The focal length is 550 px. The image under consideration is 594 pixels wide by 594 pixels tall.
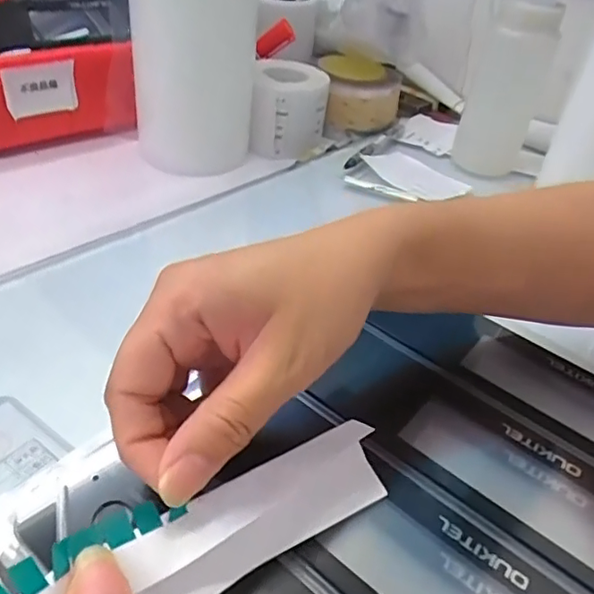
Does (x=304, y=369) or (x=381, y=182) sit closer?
(x=304, y=369)

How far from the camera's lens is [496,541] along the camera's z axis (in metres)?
0.244

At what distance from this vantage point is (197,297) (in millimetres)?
193

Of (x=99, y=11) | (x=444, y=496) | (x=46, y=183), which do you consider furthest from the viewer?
(x=99, y=11)

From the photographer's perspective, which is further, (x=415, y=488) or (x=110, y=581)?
(x=415, y=488)

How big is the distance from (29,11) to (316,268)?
523 millimetres

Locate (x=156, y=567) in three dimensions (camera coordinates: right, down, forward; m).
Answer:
(-0.045, 0.087, 0.177)

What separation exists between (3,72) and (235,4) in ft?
0.723

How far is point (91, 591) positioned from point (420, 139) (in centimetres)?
57.0

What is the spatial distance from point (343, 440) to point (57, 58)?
456mm

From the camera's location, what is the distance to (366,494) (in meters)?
0.250

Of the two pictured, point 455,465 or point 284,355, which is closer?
point 284,355

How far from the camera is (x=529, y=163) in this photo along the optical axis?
618 mm

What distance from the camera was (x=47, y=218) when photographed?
0.482 m

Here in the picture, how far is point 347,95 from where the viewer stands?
0.608 m

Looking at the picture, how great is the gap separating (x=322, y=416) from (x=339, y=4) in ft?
1.817

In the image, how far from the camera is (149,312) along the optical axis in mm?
197

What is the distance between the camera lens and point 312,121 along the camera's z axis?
598 millimetres

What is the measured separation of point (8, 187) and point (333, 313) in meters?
0.403

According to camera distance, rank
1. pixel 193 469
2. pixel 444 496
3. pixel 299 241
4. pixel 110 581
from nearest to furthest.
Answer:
pixel 110 581, pixel 193 469, pixel 299 241, pixel 444 496

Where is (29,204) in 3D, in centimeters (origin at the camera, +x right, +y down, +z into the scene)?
(-23.4, -8.1, 48.3)

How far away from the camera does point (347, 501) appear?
0.797 feet

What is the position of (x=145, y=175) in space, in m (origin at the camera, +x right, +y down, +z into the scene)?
(-0.147, -0.117, 0.534)
